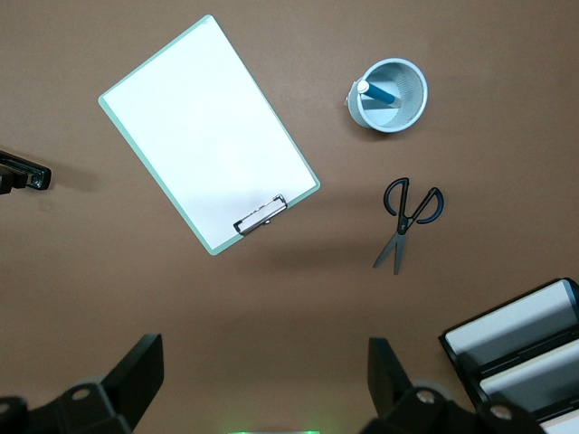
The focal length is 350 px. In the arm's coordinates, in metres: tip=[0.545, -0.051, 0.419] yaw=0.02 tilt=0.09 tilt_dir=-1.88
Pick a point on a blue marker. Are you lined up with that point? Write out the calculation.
Blue marker: pixel (368, 89)
Spot straight below the gripper: (289, 204)
Gap right in the image ≈ 0.105 m
Gap up in the image ≈ 0.164 m
Image right, in the arm's axes = (cos(yaw), sin(yaw)) = (cos(0.02), sin(0.02)) = (1.000, 0.020)
Image up, in the arm's axes = (-sin(yaw), cos(yaw)) = (-0.020, 1.000)
Move = gap right × image right + gap up × image up = 0.105 × (1.000, 0.020) + 0.164 × (-0.020, 1.000) = (0.102, 0.166) m
Target = tip + move = (0.545, -0.051) + (0.102, 0.166) = (0.647, 0.115) m
Distance to move = √(0.102² + 0.166²) = 0.195 m
Lined up (within 0.02 m)? 0.195 ≥ 0.02, so no
